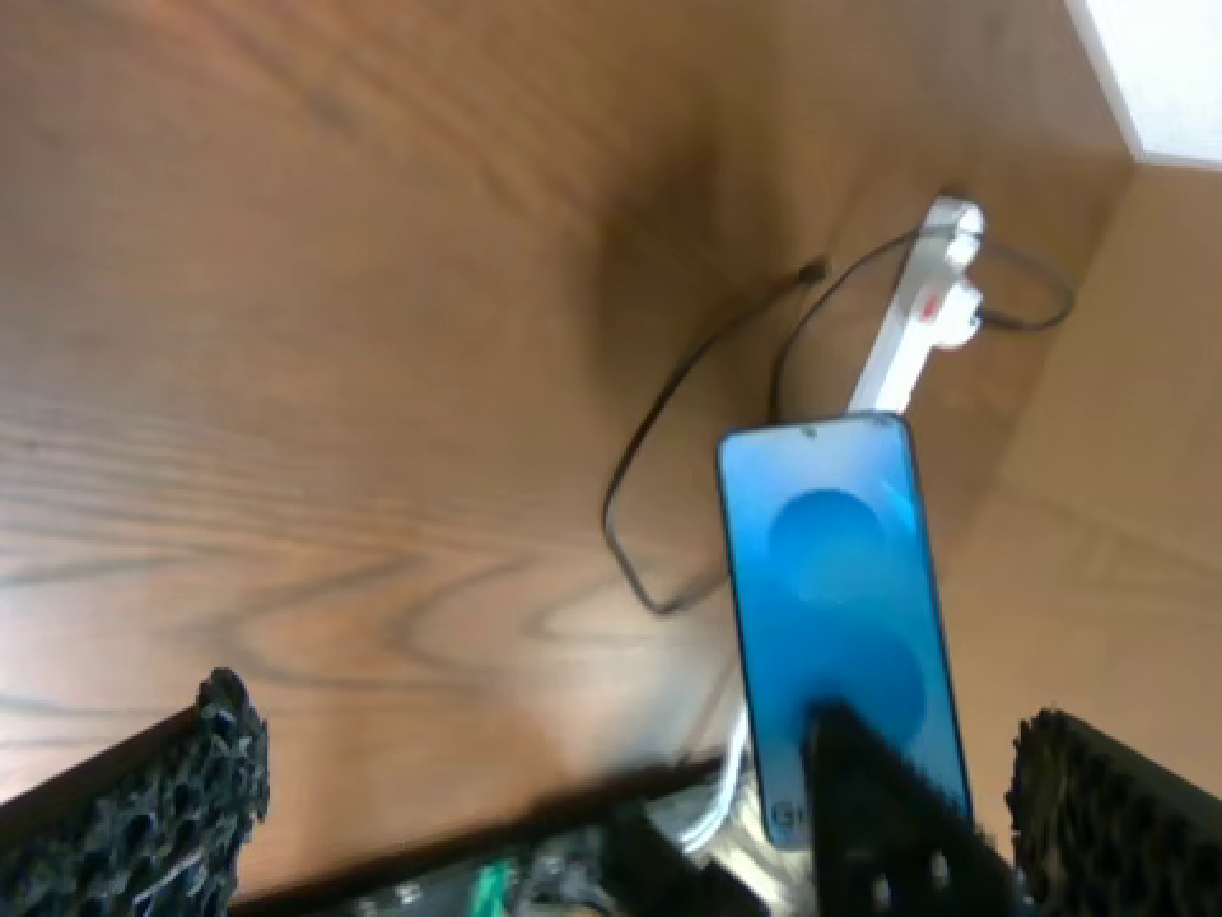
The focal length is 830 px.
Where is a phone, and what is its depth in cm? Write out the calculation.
Location: (843, 640)
Endpoints: (741, 644), (937, 613)
Apparent span = sqrt((937 - 741)**2 + (644 - 613)**2) = 198 px
Real span ~ 7.2 cm
Depth = focal length * real span / apparent span = 830 * 7.2 / 198 = 30.2 cm
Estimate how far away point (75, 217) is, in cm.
26.7
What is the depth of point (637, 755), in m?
0.669
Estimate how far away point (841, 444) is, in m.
0.314
